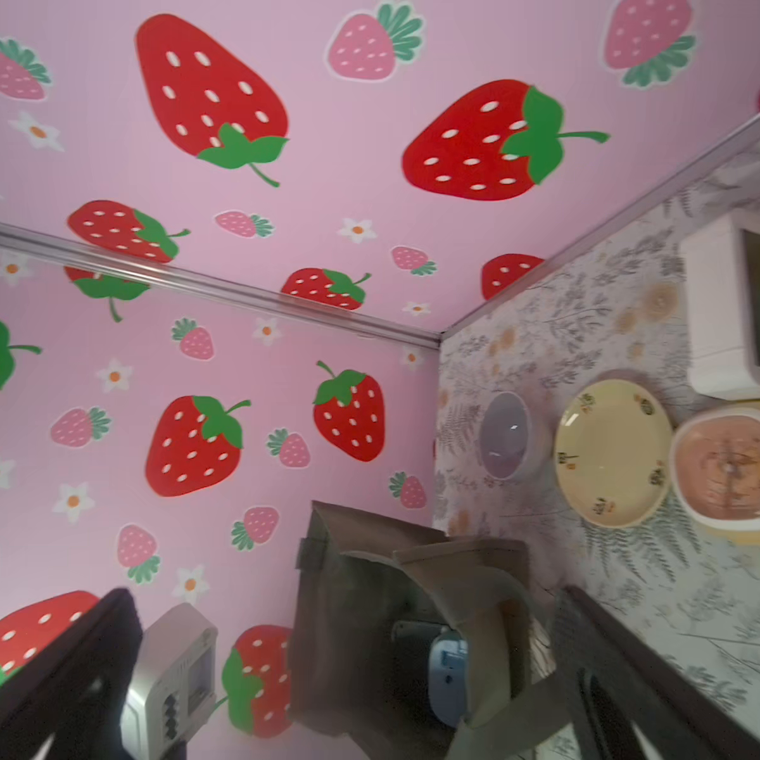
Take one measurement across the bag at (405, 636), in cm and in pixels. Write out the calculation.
True span ≈ 30.1 cm
Opposite edges: (293, 626), (529, 647)
Span in pixels = sqrt((529 - 293)^2 + (647 - 626)^2) = 237 px
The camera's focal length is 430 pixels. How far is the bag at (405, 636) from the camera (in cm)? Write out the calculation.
Depth = focal length * true span / span in pixels = 430 * 30.1 / 237 = 54.6 cm
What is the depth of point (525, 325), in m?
0.678
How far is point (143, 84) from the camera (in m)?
0.478
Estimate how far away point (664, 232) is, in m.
0.471
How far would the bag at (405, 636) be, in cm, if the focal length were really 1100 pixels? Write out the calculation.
Depth = focal length * true span / span in pixels = 1100 * 30.1 / 237 = 139.7 cm
